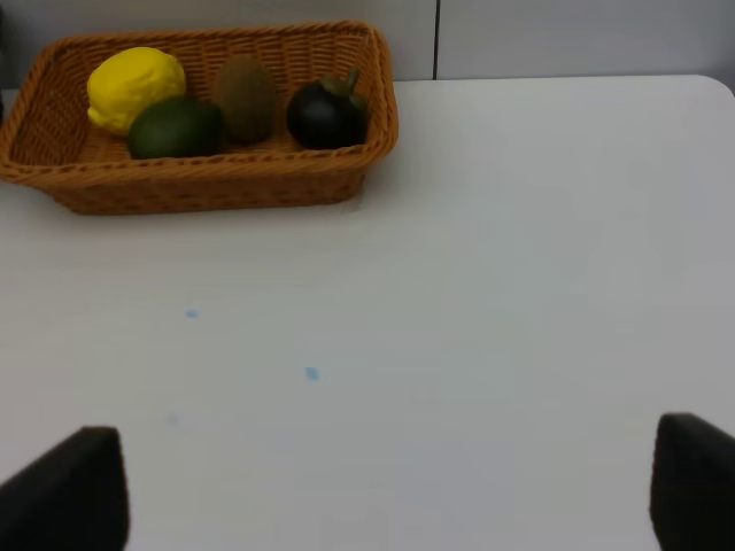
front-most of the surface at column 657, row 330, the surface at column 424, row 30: The surface at column 657, row 330.
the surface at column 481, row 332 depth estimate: 18.8 inches.
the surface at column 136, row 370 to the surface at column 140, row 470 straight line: 3.0 inches.
